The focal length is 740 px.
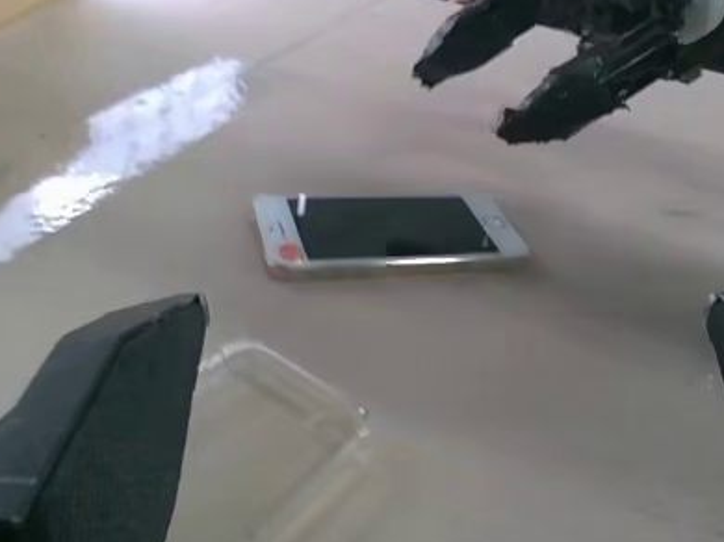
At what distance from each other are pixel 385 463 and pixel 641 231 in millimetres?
199

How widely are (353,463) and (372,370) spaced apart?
0.040 metres

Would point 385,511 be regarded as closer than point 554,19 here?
Yes

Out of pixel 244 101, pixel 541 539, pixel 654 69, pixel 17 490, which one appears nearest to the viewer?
pixel 17 490

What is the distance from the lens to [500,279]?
30.5cm

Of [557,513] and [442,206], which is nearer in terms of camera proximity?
[557,513]

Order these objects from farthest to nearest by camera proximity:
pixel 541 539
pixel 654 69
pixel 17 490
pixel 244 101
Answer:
pixel 244 101
pixel 654 69
pixel 541 539
pixel 17 490

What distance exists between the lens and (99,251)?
0.957ft

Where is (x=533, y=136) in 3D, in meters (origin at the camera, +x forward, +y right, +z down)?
(0.299, 0.071, -0.056)

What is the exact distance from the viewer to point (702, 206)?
383 millimetres

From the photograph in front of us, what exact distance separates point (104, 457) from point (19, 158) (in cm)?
31.2

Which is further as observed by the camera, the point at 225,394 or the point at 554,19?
the point at 554,19

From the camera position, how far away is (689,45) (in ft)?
0.914

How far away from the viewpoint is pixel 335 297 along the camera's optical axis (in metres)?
0.284

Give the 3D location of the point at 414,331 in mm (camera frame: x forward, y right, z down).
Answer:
(272, 20, 22)

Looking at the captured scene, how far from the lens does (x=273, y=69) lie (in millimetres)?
452

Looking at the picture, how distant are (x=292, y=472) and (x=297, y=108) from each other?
0.250m

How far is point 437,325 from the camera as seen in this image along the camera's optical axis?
0.276 m

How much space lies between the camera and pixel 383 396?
9.55 inches

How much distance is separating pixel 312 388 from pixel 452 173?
168mm

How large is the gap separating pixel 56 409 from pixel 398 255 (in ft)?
0.795

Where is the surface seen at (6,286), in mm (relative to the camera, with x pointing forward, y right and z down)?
(267, -128, 6)

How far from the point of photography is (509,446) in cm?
23.2
